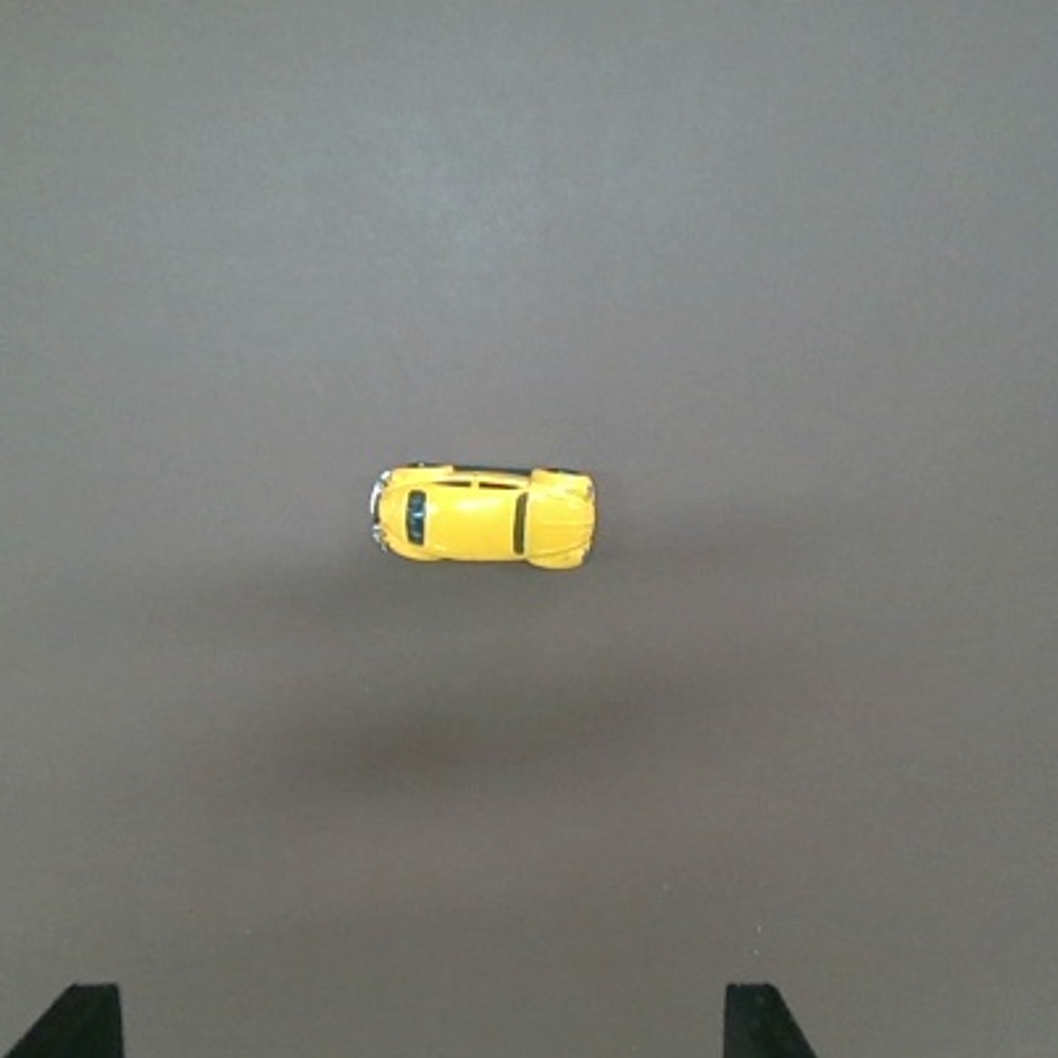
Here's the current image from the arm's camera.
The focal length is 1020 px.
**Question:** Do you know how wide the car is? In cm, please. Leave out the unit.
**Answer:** 4.5

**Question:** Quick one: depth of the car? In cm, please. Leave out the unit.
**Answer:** 48.6

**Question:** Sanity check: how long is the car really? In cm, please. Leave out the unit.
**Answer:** 11.0

